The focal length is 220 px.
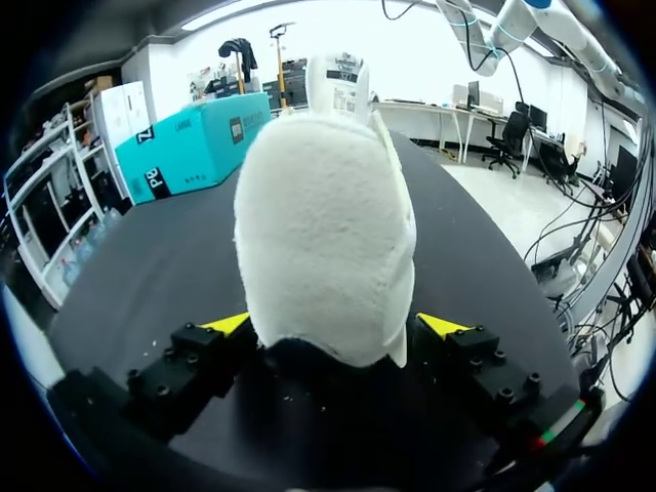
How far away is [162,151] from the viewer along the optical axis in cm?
28.4

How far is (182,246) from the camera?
0.22 m

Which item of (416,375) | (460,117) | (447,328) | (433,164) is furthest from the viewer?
(460,117)

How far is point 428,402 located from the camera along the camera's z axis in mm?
86

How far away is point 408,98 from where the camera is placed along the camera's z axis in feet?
8.19

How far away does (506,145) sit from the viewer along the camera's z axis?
193.0cm

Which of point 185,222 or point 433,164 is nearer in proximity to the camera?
point 185,222

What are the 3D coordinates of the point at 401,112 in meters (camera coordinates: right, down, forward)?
(1.001, -1.887, 2.651)

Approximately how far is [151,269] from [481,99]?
4020 millimetres

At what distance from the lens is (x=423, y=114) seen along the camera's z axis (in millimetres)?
2631

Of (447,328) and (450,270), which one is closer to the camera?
(447,328)

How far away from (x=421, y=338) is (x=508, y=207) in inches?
89.60

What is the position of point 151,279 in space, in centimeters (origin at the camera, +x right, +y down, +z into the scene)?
(-20.5, 4.3, 17.6)

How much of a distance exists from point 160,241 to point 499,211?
2.21m

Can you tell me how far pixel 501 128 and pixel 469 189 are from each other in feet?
5.79

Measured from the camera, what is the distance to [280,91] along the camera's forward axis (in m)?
2.08

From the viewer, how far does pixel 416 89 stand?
2.40 meters

